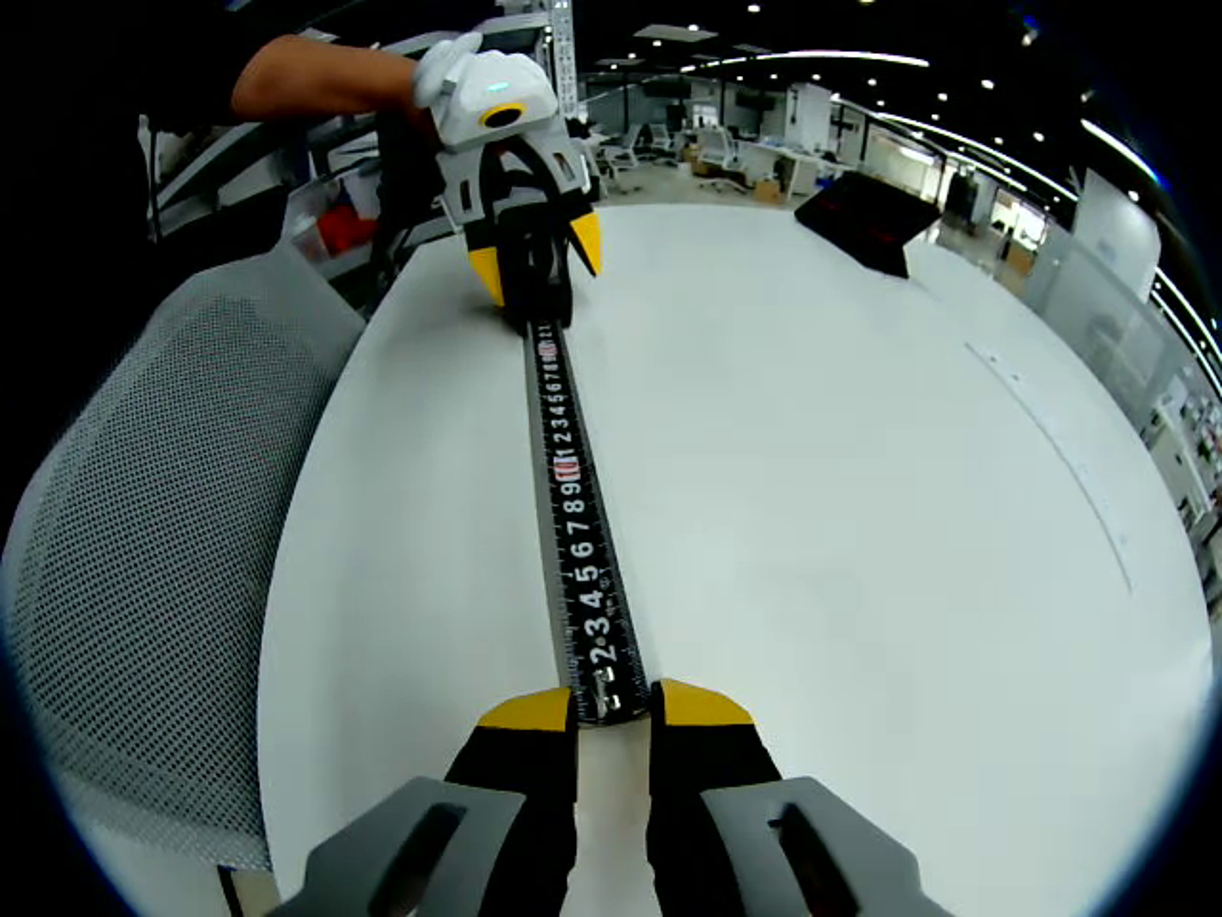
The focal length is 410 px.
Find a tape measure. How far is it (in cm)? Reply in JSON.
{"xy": [592, 619], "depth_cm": 13.1}
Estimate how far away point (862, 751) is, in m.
0.10
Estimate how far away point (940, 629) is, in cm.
12.7
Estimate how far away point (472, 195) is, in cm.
21.6
